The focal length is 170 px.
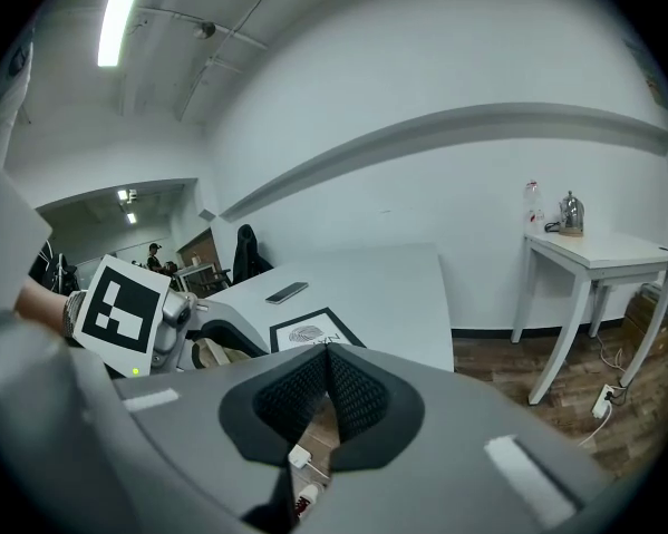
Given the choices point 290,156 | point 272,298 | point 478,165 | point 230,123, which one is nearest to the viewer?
point 272,298

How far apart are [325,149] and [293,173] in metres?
0.414

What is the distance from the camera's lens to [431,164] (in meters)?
0.847

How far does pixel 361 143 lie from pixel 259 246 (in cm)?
161.4

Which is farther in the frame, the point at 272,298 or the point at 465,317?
the point at 465,317

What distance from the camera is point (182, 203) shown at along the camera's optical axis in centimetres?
334.7

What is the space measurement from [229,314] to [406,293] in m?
0.401

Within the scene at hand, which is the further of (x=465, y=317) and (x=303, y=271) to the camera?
(x=465, y=317)

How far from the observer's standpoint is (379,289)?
492 mm

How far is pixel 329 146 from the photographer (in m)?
0.996

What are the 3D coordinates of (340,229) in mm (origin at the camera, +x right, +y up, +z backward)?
(53, 302, -1320)

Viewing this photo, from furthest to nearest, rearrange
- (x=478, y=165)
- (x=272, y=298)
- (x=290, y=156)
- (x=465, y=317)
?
1. (x=290, y=156)
2. (x=465, y=317)
3. (x=478, y=165)
4. (x=272, y=298)

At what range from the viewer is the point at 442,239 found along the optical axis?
0.955 m

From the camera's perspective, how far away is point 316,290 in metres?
0.581

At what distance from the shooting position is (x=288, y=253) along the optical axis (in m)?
1.732

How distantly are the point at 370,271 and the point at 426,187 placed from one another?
0.705 m

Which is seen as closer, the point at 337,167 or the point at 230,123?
the point at 337,167

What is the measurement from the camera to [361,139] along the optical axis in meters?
0.916

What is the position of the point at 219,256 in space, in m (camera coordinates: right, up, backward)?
(-1.881, 0.157, -2.457)

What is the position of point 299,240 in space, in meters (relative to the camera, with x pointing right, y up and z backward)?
(-0.332, 0.257, -1.590)

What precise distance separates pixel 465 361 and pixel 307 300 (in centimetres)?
114.1

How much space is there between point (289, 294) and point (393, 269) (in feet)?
1.307

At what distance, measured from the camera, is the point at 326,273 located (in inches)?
29.66
